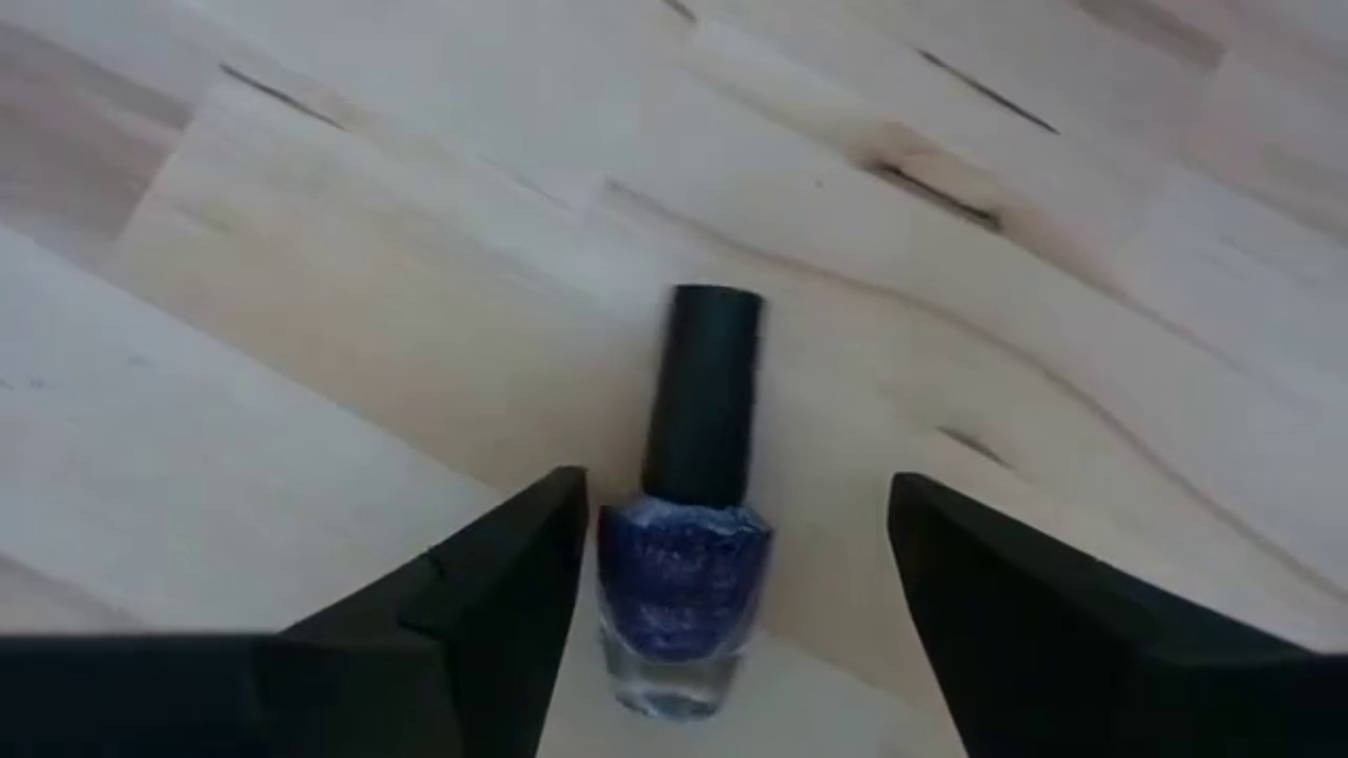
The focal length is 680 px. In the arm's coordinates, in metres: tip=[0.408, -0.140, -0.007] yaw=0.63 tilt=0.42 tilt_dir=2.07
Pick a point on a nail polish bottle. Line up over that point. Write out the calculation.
Nail polish bottle: pixel (685, 540)
Going straight down, the gripper lands at: (741, 498)
Offset right in the picture ≈ -0.010 m
Offset up in the picture ≈ -0.005 m
Picture right, in the arm's axes = (cos(yaw), sin(yaw)) = (cos(0.63), sin(0.63)) = (0.808, 0.589)
Picture up, in the arm's axes = (-sin(yaw), cos(yaw)) = (-0.589, 0.808)
Move = offset right × picture right + offset up × picture up = -0.010 × (0.808, 0.589) + (-0.005) × (-0.589, 0.808) = (-0.005, -0.010) m
New position = tip + move = (0.408, -0.140) + (-0.005, -0.010) = (0.403, -0.150) m
Length of the move = √((-0.005)² + (-0.010)²) = 0.011 m
Lined up already (within 0.02 m)? 0.011 < 0.02, so yes
